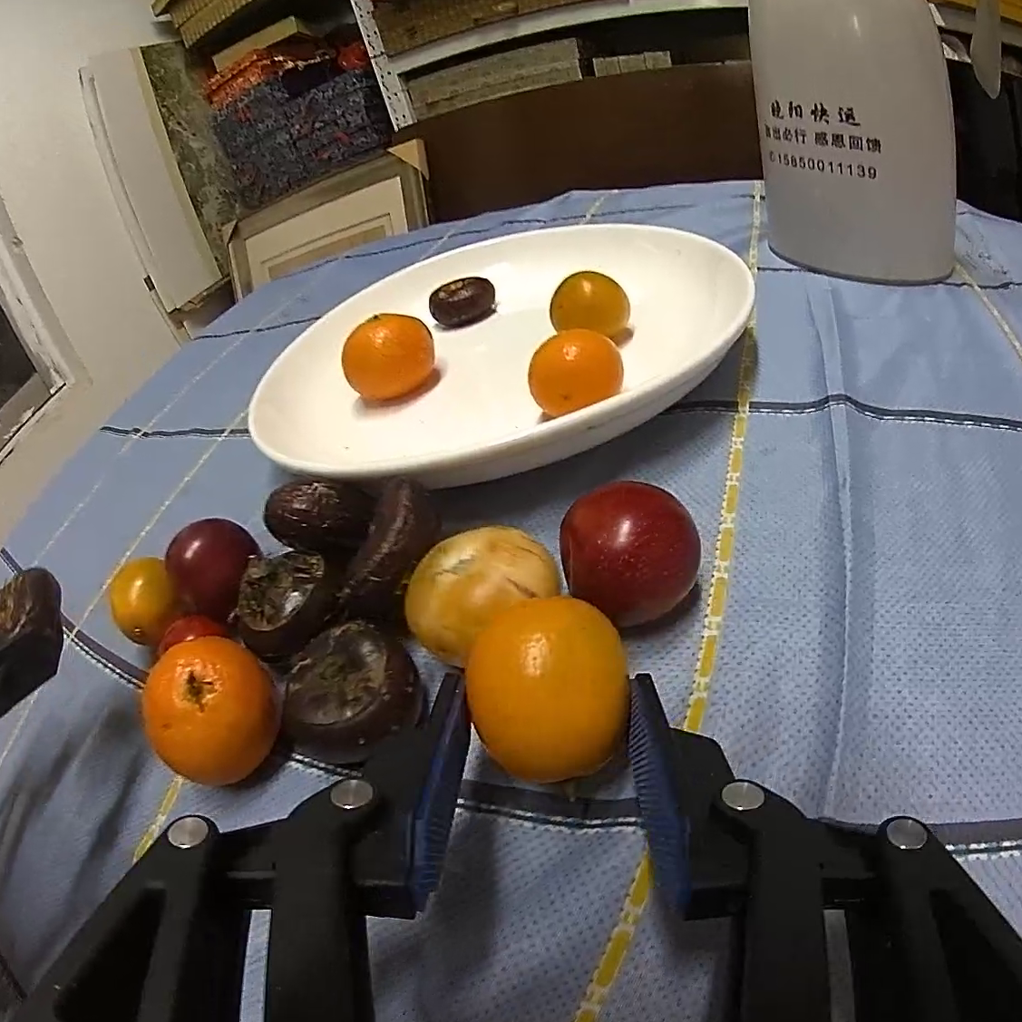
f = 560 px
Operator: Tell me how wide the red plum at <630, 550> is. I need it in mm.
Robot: 36 mm
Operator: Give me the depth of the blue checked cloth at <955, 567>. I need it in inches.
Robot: 5.5 in
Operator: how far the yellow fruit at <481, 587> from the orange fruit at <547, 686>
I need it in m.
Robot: 0.041 m
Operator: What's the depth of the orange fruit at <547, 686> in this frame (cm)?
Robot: 10.5 cm
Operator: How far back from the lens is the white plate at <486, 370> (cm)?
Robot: 26.5 cm
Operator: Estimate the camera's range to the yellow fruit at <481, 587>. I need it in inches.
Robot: 5.4 in
